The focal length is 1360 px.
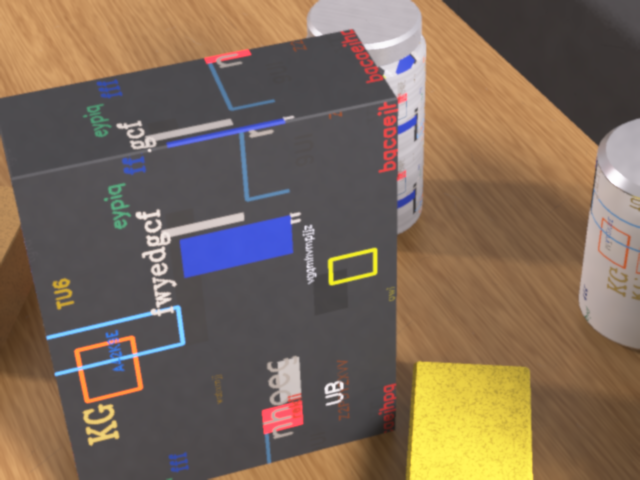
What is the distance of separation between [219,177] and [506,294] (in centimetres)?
26.7

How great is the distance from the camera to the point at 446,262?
803 mm

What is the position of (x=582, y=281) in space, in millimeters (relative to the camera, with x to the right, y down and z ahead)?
(145, 23, 754)

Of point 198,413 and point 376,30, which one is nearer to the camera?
point 198,413

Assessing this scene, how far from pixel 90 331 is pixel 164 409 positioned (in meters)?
0.066

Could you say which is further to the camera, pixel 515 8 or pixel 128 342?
pixel 515 8

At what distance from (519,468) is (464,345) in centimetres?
11.7

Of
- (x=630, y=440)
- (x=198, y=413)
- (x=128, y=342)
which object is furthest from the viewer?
(x=630, y=440)

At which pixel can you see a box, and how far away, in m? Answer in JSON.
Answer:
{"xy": [214, 256], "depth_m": 0.593}

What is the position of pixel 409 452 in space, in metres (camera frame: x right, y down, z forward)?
(0.043, 0.103, 0.657)

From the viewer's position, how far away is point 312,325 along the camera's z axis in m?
0.638

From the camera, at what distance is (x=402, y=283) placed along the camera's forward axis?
0.791 m

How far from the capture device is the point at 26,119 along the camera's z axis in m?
0.565

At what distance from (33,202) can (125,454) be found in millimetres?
161

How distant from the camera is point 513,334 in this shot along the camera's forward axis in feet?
2.481

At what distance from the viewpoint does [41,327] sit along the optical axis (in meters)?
0.772

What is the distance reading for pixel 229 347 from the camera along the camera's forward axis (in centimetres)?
63.0

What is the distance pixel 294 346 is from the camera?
2.109ft
